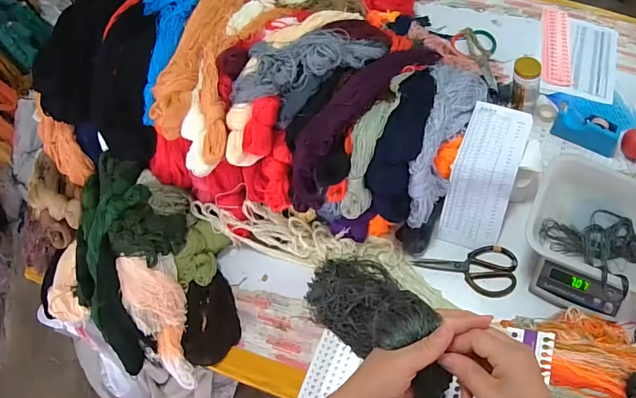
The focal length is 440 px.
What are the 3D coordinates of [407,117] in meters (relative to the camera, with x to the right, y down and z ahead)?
(0.150, -0.143, 0.745)

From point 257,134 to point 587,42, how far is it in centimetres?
88.4

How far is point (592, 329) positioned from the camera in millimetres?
636

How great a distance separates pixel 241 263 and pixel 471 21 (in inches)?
33.99

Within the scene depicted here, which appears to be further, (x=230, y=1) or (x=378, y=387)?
(x=230, y=1)

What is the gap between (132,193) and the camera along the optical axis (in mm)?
860

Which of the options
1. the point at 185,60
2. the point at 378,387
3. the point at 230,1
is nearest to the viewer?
the point at 378,387

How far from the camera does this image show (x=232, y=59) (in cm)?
78.5

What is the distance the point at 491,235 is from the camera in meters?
0.80

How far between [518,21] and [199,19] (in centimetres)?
81.2

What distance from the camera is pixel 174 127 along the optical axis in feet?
2.61

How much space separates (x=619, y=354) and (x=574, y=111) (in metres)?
0.53

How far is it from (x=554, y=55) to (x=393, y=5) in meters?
0.43

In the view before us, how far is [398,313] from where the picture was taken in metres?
0.37

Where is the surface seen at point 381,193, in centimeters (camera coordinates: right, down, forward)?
(11.1, -1.0, 76.4)

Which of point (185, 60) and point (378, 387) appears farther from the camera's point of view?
point (185, 60)

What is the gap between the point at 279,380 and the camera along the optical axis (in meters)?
0.81

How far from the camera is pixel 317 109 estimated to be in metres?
0.78

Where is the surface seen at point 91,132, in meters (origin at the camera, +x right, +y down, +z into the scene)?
(-0.523, -0.172, 0.907)

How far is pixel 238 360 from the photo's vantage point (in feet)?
2.78

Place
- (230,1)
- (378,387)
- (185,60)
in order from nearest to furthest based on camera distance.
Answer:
(378,387) < (185,60) < (230,1)

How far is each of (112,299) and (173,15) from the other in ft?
2.03
